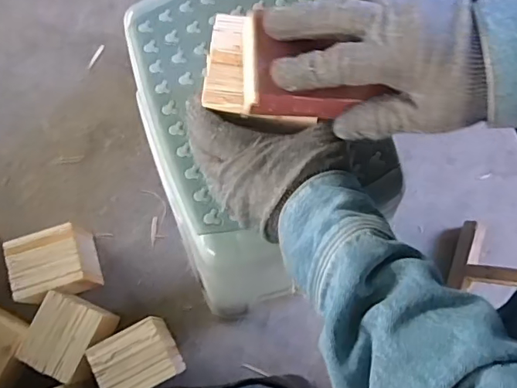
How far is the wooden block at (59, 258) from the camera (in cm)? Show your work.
Edges: (7, 275), (97, 252)
Real size ≈ 13.1 cm
Apparent size = √((97 - 7)² + (275 - 252)²) = 93 px
Focal length ≈ 510 px
Depth = focal length × real size / apparent size = 510 × 13.1 / 93 = 71.8 cm
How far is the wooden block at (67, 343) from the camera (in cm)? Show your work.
Edges: (84, 300), (44, 375)
Real size ≈ 11.6 cm
Apparent size = √((84 - 44)² + (375 - 300)²) = 85 px
Depth = focal length × real size / apparent size = 510 × 11.6 / 85 = 69.6 cm
